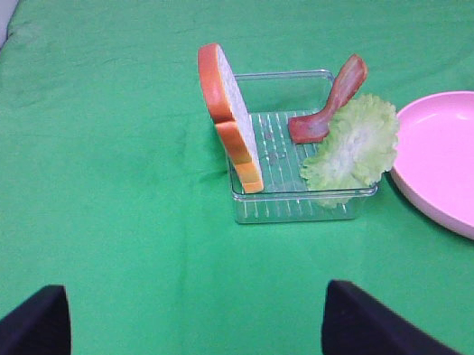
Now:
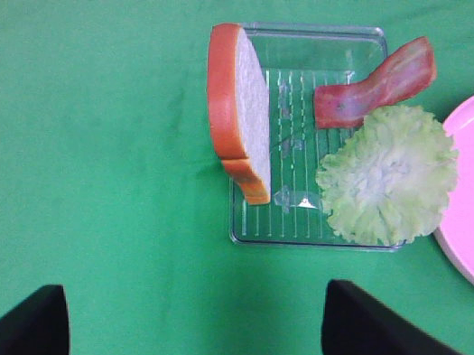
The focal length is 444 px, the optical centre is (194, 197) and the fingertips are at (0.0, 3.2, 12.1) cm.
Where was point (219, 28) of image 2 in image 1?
[204, 46]
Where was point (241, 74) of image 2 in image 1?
[223, 71]
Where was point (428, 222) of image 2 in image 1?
[388, 161]
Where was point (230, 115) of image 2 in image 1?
[219, 93]
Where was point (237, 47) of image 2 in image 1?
[218, 55]
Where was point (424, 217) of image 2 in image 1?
[385, 159]
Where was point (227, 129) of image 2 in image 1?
[217, 103]
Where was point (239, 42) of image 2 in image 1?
[219, 52]
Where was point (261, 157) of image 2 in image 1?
[247, 132]
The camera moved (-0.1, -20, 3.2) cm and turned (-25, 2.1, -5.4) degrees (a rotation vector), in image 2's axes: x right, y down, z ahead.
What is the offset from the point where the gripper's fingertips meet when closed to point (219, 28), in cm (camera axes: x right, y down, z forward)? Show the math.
In image 1: (204, 46)
Lens distortion: small
Corrected for the turn = (204, 46) rotated by (25, -2.1, 5.4) degrees = (218, -226)
Parallax in y = -226 - 28 = -254 px
Pixels from centre = -226 - 197 = -423 px
Depth = (focal length * move down - pixels from centre * move ahead) / parallax = (444 * (-20) - (-423) * 3.2) / (-254) = (-8880 - (-1353.6)) / (-254) = -7526.4 / (-254) = 29.6 cm
Right of the camera: about 1.7 cm
Down from the camera: about -11.1 cm
From the fingertips = (right, down, depth) - fingertips = (1.7, -11.1, 29.6) - (0.0, 3.2, 12.1) = (1.7, -14.3, 17.5) cm
Between the fingers? no
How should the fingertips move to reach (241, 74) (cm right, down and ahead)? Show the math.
In image 1: (223, 71)
Lens distortion: small
Corrected for the turn = (223, 71) rotated by (25, -2.1, 5.4) degrees = (238, -182)
Parallax in y = -182 - 74 = -256 px
Pixels from centre = -182 - 197 = -379 px
Depth = (focal length * move down - pixels from centre * move ahead) / parallax = (444 * (-20) - (-379) * 3.2) / (-256) = (-8880 - (-1212.8)) / (-256) = -7667.2 / (-256) = 29.9 cm
Right of the camera = (x - centre x) * depth / focal length = (241 - 194) * 29.9 / 444 = 3.2 cm
Down from the camera = (y - centre y) * depth / focal length = (74 - 197) * 29.9 / 444 = -8.3 cm
From the fingertips = (right, down, depth) - fingertips = (3.2, -8.3, 29.9) - (0.0, 3.2, 12.1) = (3.2, -11.5, 17.8) cm
Between the fingers? no
